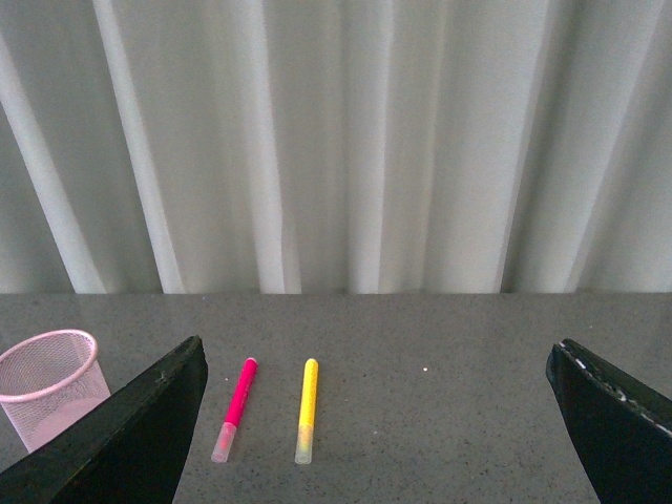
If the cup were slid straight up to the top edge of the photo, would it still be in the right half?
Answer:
no
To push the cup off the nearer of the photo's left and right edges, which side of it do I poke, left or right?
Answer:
right
